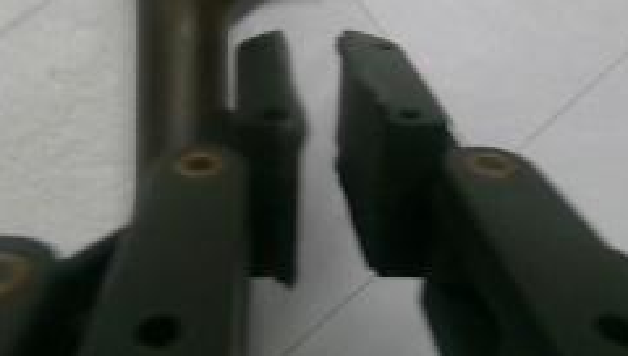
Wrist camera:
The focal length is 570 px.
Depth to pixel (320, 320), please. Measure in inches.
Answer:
5.2 in
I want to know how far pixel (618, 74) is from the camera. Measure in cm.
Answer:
14.8 cm
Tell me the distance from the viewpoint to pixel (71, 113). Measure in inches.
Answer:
4.7 in
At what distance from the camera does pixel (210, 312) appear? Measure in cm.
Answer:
5.7 cm
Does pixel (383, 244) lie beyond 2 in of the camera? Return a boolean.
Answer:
true
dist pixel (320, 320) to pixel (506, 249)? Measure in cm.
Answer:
7.3 cm
